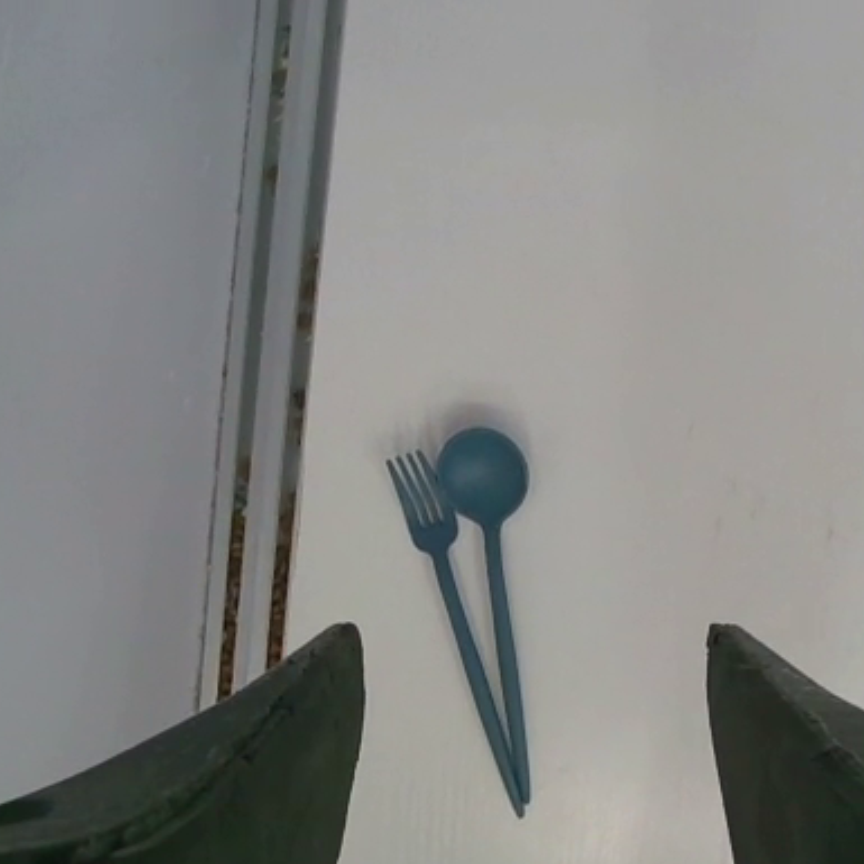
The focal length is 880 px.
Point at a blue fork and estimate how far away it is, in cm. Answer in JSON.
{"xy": [432, 521], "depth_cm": 41.2}
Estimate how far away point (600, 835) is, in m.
0.419
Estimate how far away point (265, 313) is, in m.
0.465
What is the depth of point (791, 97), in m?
0.383
